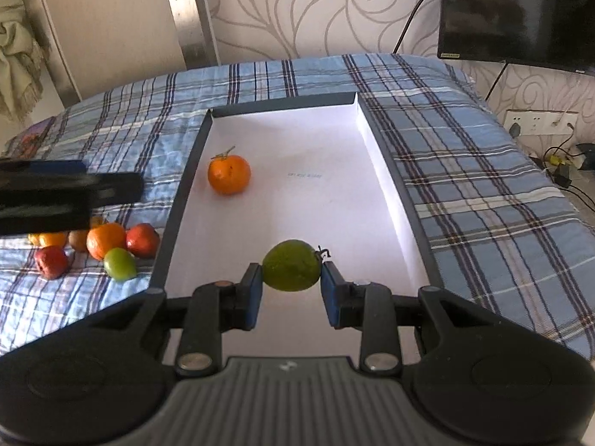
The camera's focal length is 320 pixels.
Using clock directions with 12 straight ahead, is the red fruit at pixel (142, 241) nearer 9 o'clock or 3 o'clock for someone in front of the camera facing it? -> 3 o'clock.
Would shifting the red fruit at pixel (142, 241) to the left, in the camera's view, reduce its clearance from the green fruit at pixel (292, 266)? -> No.
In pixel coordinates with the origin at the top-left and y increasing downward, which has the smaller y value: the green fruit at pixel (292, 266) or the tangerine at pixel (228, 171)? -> The tangerine.
